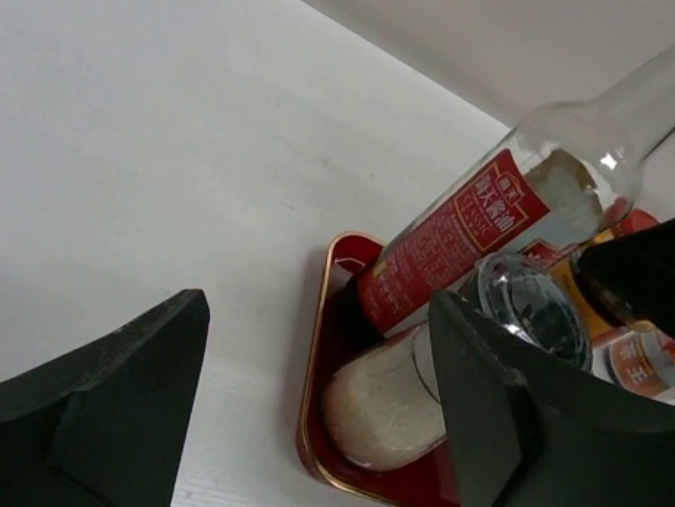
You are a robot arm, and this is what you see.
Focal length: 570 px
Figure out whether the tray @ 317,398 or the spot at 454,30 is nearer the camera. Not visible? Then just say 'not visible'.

The tray @ 317,398

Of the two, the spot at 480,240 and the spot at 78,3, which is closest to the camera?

The spot at 480,240

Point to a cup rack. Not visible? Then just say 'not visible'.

not visible

